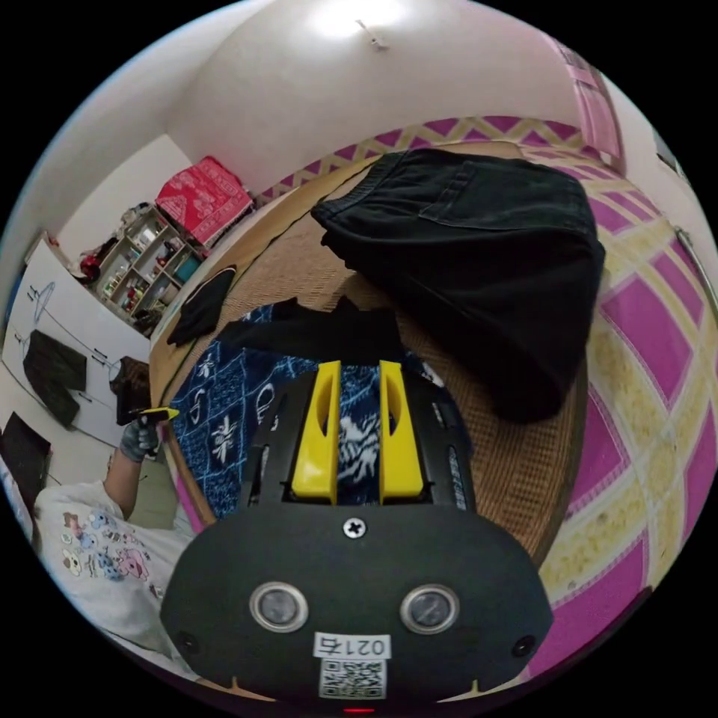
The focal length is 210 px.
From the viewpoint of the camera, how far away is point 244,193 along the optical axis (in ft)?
5.760

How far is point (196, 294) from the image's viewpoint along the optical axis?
0.650 meters

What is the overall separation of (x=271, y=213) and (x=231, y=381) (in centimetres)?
145.5

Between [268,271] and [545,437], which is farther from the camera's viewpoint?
[268,271]

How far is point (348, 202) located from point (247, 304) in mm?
371

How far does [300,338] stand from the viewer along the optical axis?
31.0 cm

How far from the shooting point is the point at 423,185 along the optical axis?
203 millimetres

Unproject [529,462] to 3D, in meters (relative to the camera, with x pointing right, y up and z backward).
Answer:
(0.142, -0.083, -0.134)

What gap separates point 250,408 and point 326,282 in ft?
0.827

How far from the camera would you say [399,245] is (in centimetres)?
18.0

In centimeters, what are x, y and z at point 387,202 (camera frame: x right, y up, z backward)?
(3.1, 19.5, -21.1)

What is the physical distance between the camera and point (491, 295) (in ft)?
0.432

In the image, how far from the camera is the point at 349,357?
253mm

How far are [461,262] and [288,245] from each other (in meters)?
0.606

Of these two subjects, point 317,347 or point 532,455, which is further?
point 317,347

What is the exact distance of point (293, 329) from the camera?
328 millimetres

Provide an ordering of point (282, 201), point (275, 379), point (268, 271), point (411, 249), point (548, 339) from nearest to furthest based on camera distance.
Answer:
point (548, 339), point (411, 249), point (275, 379), point (268, 271), point (282, 201)

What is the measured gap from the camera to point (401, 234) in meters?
0.184

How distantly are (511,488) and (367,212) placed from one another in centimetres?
31.5

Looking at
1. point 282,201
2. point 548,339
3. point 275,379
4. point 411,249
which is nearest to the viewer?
point 548,339

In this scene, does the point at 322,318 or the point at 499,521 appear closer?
the point at 499,521

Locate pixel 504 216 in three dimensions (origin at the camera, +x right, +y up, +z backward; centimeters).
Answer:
(12.7, 13.1, -13.4)

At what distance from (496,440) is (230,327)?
52.5cm
